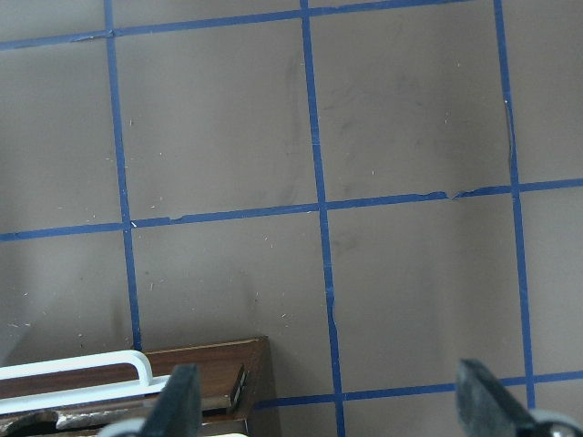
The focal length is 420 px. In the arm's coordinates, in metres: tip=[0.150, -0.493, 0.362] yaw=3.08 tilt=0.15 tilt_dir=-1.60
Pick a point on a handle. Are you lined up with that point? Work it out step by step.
Handle: pixel (147, 384)
Spot straight below the gripper: (308, 280)
Error right in the image ≈ -0.155 m
Error up in the image ≈ -0.082 m
Image right, in the arm's axes = (cos(yaw), sin(yaw)) = (cos(3.08), sin(3.08)) = (-0.998, 0.062)
Image up, in the arm's axes = (-sin(yaw), cos(yaw)) = (-0.062, -0.998)
Move = error right * image right + error up * image up = -0.155 * (-0.998, 0.062) + (-0.082) * (-0.062, -0.998) = (0.160, 0.072) m
New position = tip + move = (0.150, -0.493) + (0.160, 0.072) = (0.310, -0.421) m
Distance to move = sqrt(0.160^2 + 0.072^2) = 0.175 m
Lined up (within 0.02 m)? 0.175 >= 0.02, so no
